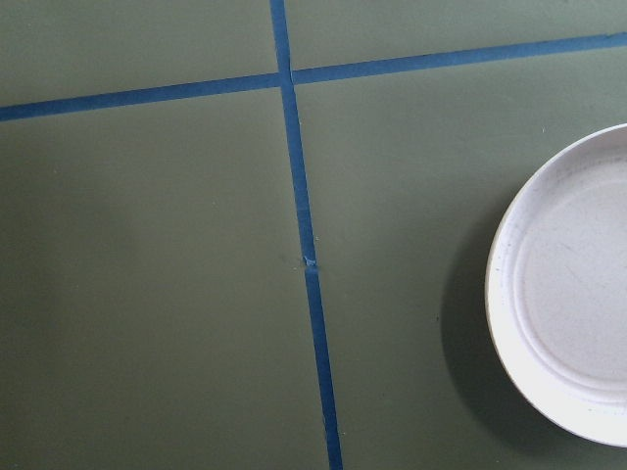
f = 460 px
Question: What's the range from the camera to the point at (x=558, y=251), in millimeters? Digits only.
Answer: 328

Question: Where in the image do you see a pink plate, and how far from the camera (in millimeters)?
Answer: (x=573, y=304), 331 mm

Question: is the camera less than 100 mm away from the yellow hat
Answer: Not visible

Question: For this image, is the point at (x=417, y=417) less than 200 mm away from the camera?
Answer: No

